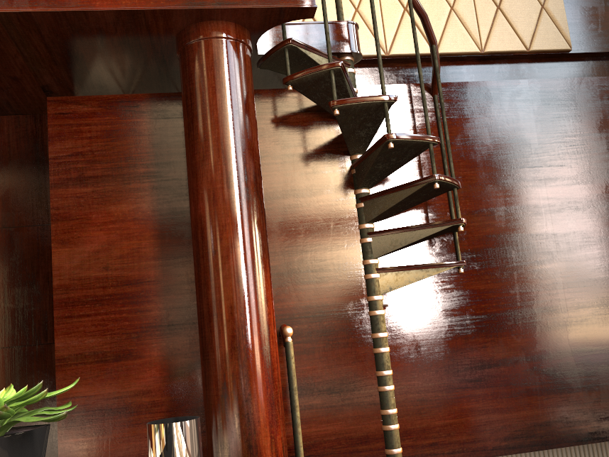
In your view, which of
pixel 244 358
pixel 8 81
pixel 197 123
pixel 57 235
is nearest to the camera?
pixel 244 358

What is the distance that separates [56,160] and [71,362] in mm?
888

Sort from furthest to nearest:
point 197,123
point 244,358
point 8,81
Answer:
point 8,81 > point 197,123 > point 244,358

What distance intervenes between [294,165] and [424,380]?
1145mm

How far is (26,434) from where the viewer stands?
2.40ft

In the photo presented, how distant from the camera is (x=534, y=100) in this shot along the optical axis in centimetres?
321

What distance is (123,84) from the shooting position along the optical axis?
10.2ft

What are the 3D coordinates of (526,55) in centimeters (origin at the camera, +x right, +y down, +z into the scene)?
(138, -108, 395)

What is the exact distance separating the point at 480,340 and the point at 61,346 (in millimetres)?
1861

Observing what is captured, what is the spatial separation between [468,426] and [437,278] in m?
0.68

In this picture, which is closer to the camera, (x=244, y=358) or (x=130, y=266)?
(x=244, y=358)

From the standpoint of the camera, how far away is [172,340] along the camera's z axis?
2.71 meters

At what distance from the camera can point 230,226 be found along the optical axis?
8.03 ft

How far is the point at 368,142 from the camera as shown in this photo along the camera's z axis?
2899 millimetres

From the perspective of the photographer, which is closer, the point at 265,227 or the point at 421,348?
the point at 265,227

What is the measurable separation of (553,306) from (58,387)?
226cm

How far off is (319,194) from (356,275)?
41cm

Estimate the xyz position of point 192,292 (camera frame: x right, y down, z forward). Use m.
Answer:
(-0.49, 0.28, 2.76)

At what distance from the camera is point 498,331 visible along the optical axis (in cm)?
295

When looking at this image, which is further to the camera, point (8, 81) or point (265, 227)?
point (8, 81)

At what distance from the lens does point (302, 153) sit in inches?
116

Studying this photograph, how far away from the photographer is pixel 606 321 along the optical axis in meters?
3.04

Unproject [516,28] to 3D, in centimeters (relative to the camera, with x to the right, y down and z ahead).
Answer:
(131, -124, 392)
